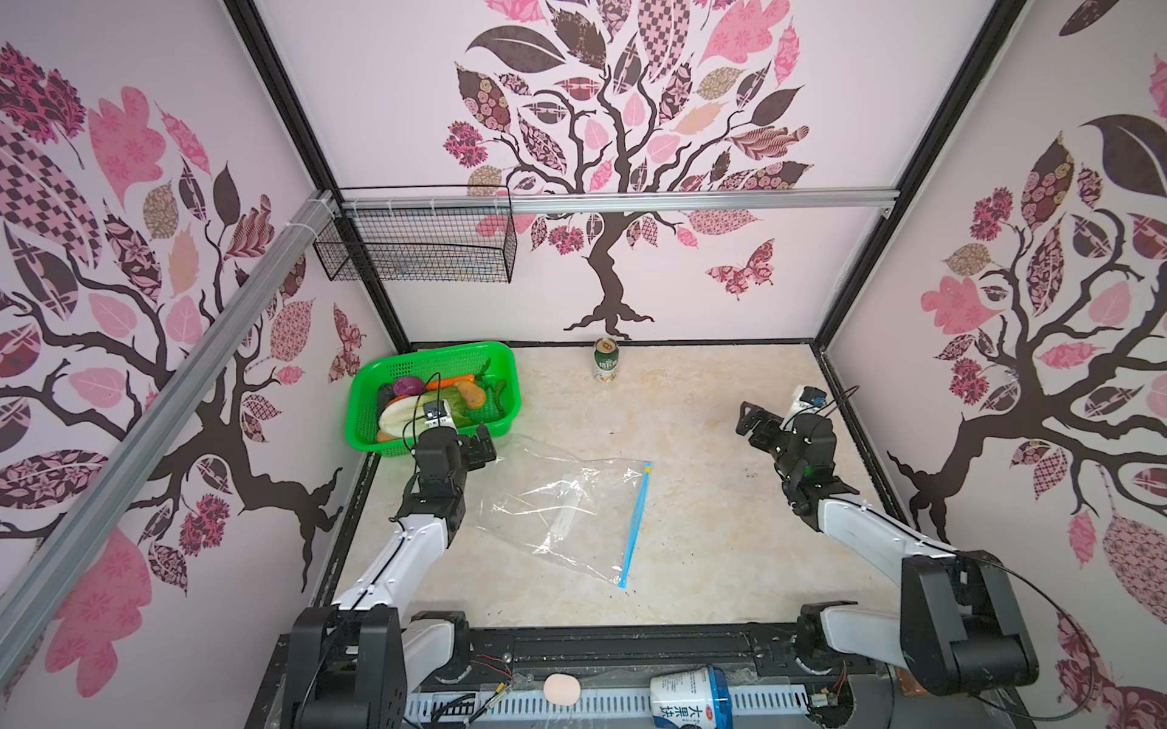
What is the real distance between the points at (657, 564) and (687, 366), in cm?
53.4
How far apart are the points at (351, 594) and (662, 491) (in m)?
0.644
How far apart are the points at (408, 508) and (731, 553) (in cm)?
61.2
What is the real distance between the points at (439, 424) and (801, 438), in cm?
58.7
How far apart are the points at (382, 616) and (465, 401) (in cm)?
66.6
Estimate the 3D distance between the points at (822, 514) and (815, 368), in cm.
65.5
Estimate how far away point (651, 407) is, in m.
1.106
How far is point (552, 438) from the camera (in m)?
1.050
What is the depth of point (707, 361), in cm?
120.3
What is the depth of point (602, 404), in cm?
111.9
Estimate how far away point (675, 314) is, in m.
1.228
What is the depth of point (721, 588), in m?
0.837
